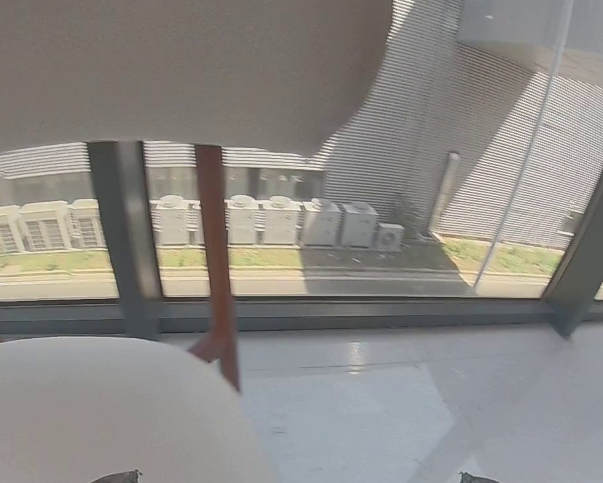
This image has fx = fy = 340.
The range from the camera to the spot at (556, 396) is thirty-one inches.
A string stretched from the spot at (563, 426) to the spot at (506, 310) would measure sixteen inches.
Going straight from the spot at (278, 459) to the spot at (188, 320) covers fifteen inches.
